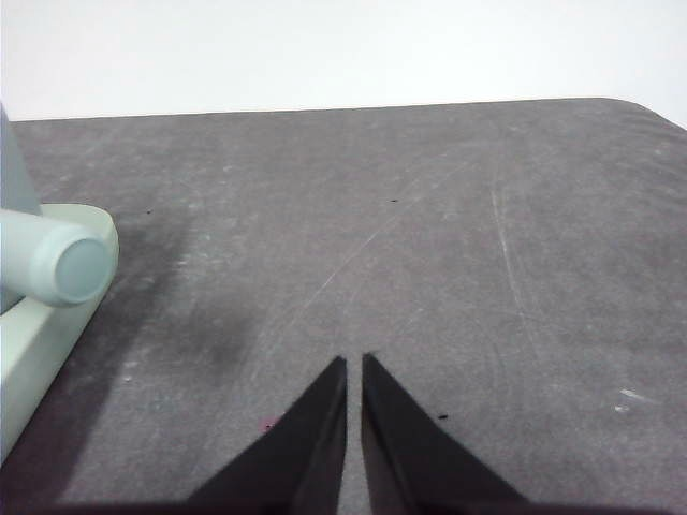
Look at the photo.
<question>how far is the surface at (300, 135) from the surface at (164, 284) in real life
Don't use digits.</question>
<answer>Thirteen inches.</answer>
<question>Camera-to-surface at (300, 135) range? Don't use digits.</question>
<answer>Twenty-four inches.</answer>
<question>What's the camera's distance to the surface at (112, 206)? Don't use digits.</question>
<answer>Eighteen inches.</answer>
